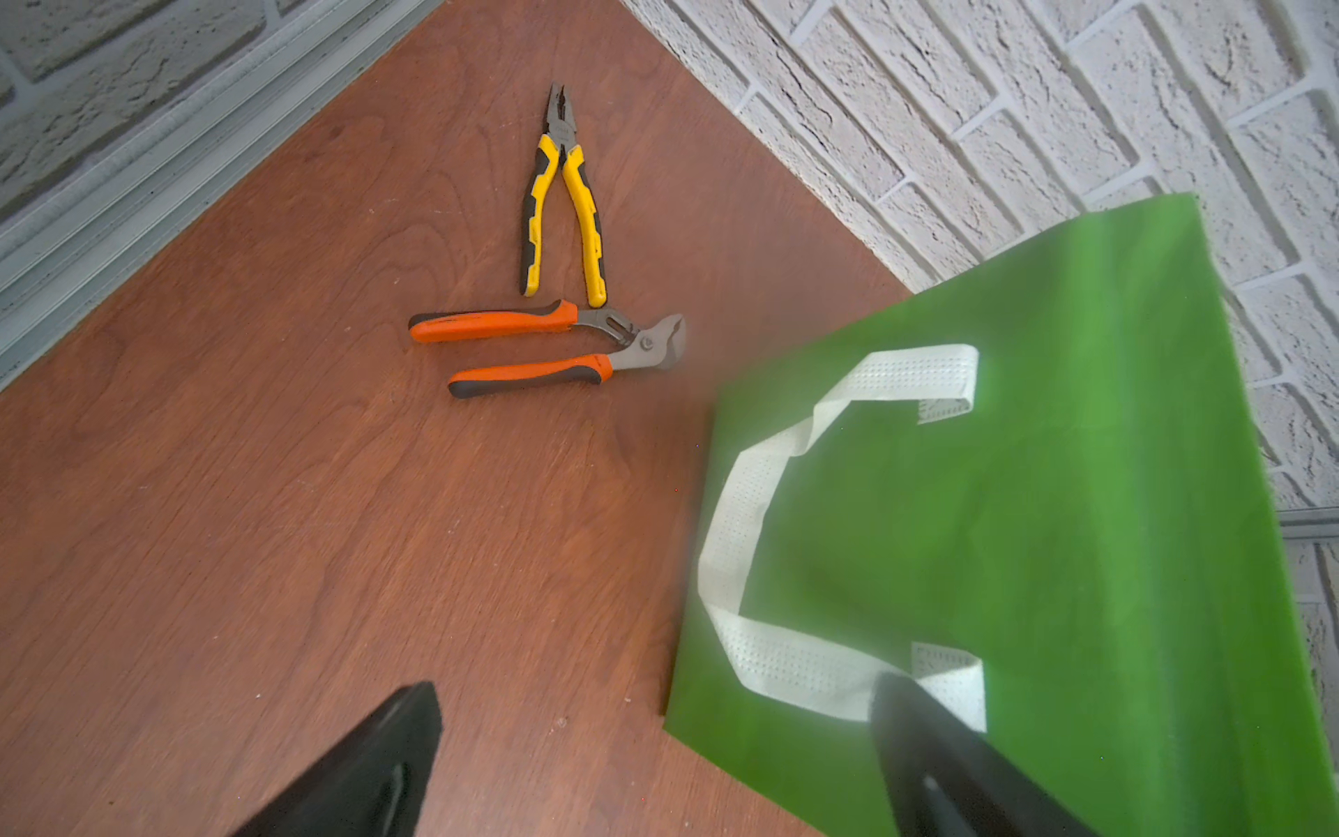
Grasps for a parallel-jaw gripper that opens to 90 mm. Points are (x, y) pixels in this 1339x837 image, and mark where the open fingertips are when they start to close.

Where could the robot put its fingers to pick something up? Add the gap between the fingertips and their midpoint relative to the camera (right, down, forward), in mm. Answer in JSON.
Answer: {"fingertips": [[510, 174], [598, 195]], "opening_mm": 70, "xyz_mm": [-82, -183, 373]}

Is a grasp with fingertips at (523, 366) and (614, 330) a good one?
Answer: No

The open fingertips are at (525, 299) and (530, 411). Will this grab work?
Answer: Yes

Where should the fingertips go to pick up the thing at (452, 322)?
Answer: [[560, 295], [583, 401]]

